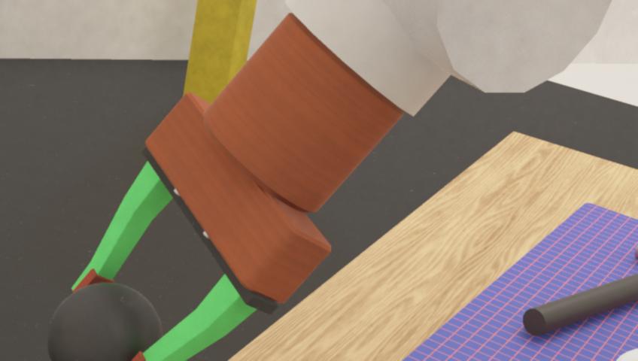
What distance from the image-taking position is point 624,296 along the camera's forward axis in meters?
1.109

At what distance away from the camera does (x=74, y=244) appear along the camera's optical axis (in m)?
3.042

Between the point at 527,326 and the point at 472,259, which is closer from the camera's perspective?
the point at 527,326

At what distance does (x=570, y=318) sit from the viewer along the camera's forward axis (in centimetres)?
104.9

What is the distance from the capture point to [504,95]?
17.184ft

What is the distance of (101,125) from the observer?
12.816ft

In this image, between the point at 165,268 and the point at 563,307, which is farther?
the point at 165,268

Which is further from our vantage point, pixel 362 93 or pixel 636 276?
pixel 636 276

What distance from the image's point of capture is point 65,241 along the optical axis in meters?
3.048

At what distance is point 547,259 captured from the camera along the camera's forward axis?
120.7 centimetres

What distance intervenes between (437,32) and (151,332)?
0.207 m

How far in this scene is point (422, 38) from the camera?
49.5 cm

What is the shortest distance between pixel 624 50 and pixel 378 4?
19.780 feet

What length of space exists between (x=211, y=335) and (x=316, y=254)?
0.207 ft

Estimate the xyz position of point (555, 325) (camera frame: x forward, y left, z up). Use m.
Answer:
(1.033, -0.210, -0.129)

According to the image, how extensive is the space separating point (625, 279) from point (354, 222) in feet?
7.932

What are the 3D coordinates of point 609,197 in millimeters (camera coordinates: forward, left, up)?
(1430, -356, -21)
